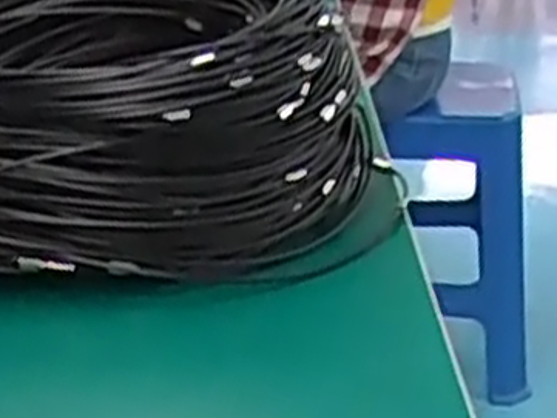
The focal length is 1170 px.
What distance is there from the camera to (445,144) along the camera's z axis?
1.96 meters

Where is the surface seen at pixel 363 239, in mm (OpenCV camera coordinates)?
(56, 21, 790)

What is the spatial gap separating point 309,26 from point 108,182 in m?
0.17

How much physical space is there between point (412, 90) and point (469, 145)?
0.571 ft

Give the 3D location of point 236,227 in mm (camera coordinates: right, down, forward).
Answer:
(-27, 12, 759)

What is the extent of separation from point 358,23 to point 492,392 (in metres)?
0.70

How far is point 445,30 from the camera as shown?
1819mm

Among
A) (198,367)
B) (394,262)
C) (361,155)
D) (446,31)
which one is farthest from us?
(446,31)

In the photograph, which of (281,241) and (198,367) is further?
(281,241)

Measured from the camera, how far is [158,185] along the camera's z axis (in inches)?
28.72

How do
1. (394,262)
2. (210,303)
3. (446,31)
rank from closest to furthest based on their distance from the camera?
1. (210,303)
2. (394,262)
3. (446,31)

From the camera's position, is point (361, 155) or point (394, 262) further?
point (361, 155)

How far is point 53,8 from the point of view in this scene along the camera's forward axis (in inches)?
36.96

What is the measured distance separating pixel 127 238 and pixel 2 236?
7.9cm

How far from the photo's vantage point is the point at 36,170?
72.5cm

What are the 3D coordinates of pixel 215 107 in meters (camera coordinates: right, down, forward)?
(-0.040, -0.065, 0.744)

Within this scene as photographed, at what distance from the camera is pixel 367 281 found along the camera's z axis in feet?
2.52

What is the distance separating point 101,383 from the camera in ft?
2.00

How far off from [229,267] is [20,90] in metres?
0.17

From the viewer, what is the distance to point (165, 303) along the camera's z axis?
2.301ft

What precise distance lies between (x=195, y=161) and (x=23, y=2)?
287 millimetres

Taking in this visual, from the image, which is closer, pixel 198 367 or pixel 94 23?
pixel 198 367

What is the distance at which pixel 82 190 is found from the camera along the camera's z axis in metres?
0.72
